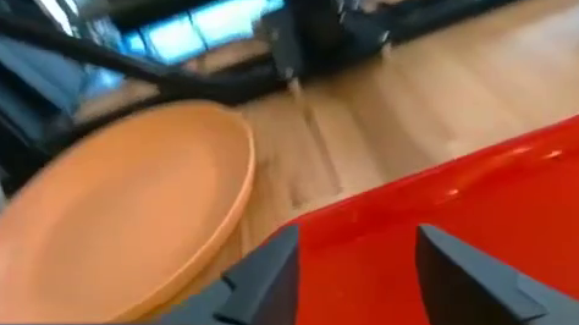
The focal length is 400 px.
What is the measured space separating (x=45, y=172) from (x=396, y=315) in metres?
0.37

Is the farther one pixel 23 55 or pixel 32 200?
pixel 23 55

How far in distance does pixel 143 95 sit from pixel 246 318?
19.54 inches

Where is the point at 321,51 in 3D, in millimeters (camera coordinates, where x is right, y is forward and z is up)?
(36, 437, 120)

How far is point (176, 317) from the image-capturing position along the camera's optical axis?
0.200 ft

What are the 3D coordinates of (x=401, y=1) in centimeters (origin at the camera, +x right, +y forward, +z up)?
(13.3, 46.8, 19.1)

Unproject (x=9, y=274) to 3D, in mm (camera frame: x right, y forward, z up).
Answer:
(-232, 345, -93)

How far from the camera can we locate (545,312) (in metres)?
0.06

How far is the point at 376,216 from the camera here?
0.27 metres

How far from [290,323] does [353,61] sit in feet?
1.25

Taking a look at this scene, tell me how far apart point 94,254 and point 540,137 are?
1.205 ft

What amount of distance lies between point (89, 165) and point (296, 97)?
227mm

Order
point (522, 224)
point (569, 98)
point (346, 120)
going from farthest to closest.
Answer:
point (346, 120) → point (569, 98) → point (522, 224)

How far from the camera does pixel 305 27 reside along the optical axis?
42.6cm

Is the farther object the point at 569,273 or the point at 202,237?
the point at 202,237

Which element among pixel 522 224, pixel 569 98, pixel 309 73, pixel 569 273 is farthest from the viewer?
pixel 309 73

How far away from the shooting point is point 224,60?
55.3 cm

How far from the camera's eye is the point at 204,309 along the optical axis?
6.2 cm

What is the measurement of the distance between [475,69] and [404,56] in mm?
79

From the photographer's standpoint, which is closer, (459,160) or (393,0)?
(459,160)

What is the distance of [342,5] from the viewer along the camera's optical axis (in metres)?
0.42

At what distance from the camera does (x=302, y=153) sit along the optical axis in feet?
1.20

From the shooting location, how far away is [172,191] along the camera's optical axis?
0.39 metres
